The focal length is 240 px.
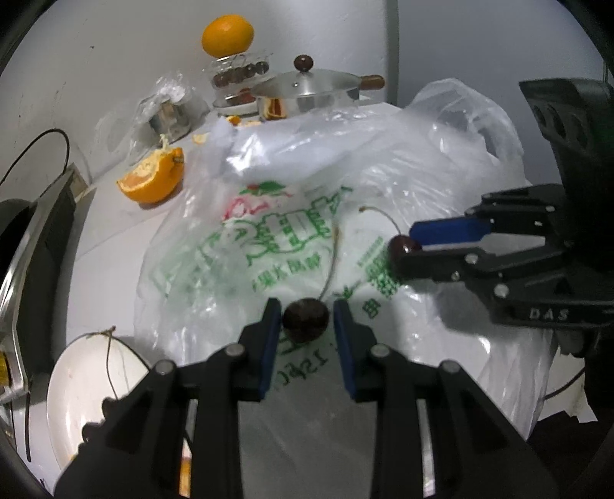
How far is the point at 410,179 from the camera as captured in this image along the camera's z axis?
17.5cm

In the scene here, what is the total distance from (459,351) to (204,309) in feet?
0.578

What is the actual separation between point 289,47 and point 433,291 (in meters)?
0.629

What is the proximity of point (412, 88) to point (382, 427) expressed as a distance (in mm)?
624

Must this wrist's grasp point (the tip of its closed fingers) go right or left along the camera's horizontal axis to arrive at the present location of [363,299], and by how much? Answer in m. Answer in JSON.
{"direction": "right", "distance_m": 0.039}

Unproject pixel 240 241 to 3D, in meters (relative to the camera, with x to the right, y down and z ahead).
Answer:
(-0.049, -0.005, 0.173)

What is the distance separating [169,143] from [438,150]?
445mm

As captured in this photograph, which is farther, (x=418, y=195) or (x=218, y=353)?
(x=418, y=195)

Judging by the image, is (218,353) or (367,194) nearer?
(218,353)

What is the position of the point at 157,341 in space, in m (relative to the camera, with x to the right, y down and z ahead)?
(-0.103, 0.065, 0.131)

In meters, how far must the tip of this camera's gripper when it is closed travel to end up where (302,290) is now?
0.031

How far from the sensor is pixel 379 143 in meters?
0.157

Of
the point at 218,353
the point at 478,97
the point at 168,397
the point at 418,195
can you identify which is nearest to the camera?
the point at 168,397

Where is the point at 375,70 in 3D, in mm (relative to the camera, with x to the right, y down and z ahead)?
(243, -608, 612)

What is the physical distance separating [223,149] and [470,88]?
0.176 meters

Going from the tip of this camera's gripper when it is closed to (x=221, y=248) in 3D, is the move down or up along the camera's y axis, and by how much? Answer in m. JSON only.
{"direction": "up", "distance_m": 0.034}

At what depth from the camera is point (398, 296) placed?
0.151m

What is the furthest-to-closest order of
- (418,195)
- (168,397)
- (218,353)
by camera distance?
(418,195)
(218,353)
(168,397)

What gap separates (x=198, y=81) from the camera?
387 millimetres

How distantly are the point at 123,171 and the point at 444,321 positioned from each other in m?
0.542

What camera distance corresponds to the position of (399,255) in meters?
0.139

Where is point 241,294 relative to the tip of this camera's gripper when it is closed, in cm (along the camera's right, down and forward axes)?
(-4.4, -0.2, 2.7)

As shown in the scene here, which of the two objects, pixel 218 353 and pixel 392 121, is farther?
pixel 392 121

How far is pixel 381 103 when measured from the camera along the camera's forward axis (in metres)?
0.377

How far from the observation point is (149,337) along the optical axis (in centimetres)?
13.1

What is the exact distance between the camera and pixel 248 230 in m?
0.180

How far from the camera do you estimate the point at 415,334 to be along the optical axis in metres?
0.133
